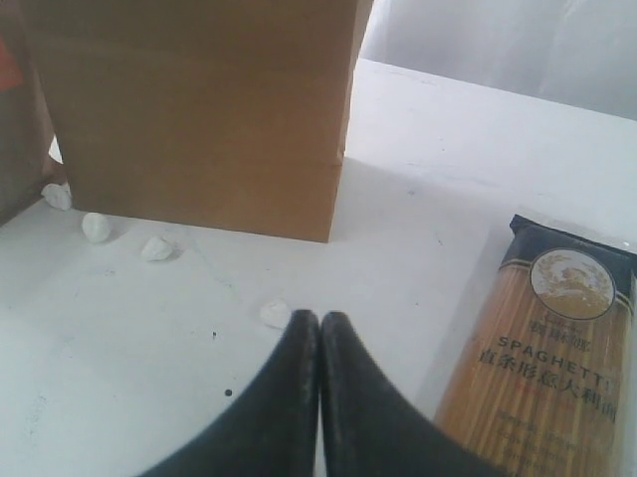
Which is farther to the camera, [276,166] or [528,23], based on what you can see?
[528,23]

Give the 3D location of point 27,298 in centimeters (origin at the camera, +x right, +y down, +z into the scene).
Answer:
(-19.1, 5.3, 32.7)

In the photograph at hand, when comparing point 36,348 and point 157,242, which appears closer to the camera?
point 36,348

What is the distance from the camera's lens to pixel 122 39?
303 mm

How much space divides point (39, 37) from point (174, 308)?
0.623 feet

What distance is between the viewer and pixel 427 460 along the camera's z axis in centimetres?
6.2

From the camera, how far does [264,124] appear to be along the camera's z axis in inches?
12.83

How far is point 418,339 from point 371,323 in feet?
0.105

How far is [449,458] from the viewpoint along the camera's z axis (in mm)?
63

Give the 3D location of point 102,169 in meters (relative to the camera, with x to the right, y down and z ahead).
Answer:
(-0.160, -0.036, 0.368)

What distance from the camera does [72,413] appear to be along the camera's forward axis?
26.7cm

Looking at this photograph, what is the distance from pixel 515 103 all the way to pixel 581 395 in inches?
18.17

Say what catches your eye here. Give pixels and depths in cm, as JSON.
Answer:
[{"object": "packet", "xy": [557, 368], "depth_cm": 27.5}]

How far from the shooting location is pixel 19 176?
385 mm

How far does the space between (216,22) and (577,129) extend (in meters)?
0.476

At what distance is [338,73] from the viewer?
0.977ft

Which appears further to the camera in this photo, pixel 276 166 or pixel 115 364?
pixel 276 166

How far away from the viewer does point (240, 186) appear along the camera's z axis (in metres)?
0.364
